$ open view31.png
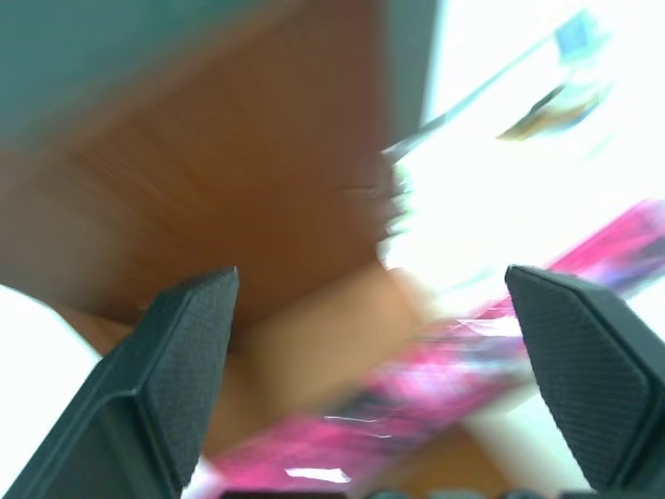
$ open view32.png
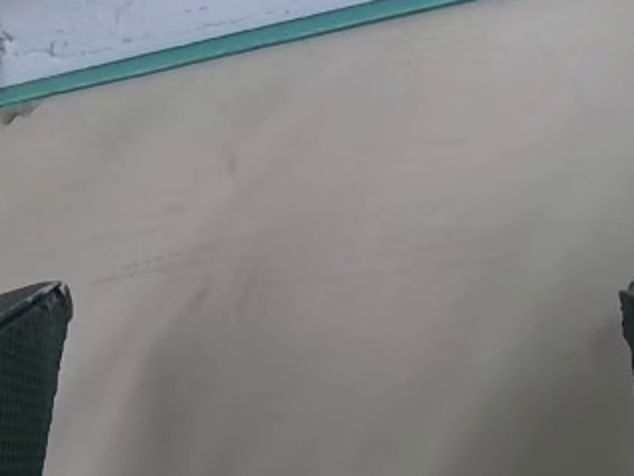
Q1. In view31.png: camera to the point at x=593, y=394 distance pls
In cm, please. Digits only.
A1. 7.0

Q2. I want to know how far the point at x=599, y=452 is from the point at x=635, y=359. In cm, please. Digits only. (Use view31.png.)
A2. 2.0

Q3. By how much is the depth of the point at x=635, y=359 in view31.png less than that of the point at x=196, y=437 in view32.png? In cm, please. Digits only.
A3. 6.1

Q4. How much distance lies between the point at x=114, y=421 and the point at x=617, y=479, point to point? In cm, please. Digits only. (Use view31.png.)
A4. 7.9

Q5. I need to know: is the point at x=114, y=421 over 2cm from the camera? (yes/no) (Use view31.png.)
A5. yes

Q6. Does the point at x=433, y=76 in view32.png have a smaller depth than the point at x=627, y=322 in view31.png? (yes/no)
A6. no

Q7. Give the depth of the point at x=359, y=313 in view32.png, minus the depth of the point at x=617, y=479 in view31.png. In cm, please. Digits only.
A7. 6.4

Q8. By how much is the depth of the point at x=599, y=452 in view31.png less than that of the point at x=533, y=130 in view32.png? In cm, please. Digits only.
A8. 7.6

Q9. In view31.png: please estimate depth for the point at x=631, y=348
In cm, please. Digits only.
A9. 6.3

